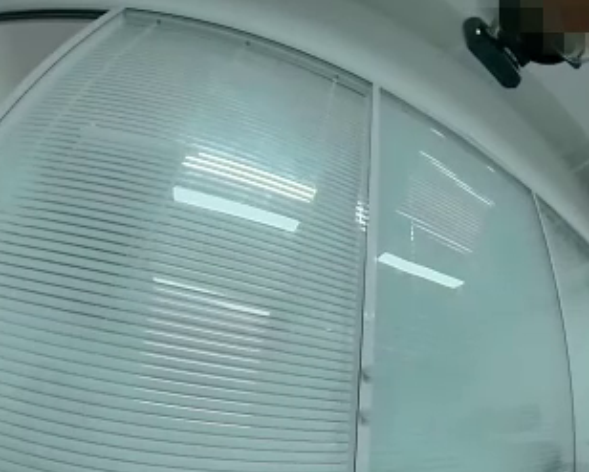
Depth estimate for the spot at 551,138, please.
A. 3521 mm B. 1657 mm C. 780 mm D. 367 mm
B.
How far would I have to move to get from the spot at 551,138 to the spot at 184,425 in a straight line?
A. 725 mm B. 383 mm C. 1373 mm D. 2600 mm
D.
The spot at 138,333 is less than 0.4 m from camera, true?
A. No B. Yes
A.
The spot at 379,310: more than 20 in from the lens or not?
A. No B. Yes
B.
